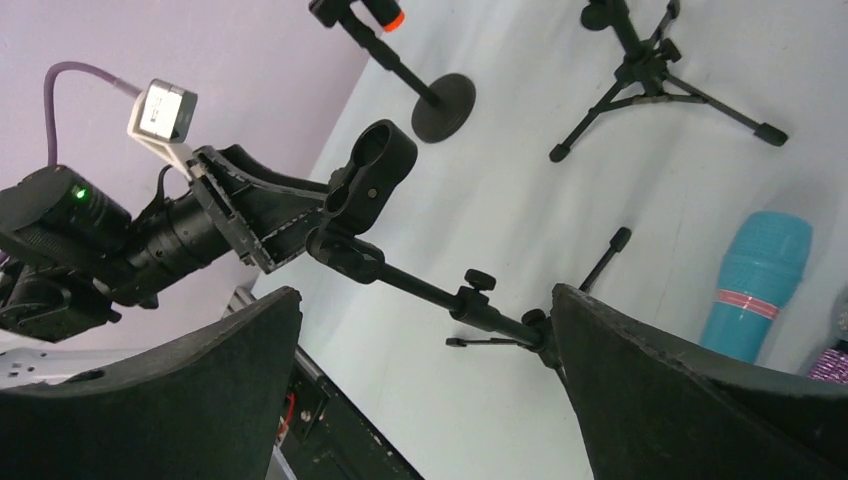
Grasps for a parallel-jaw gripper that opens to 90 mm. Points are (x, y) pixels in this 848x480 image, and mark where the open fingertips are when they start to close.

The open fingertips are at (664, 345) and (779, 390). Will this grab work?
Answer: No

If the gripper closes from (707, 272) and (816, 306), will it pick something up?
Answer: Yes

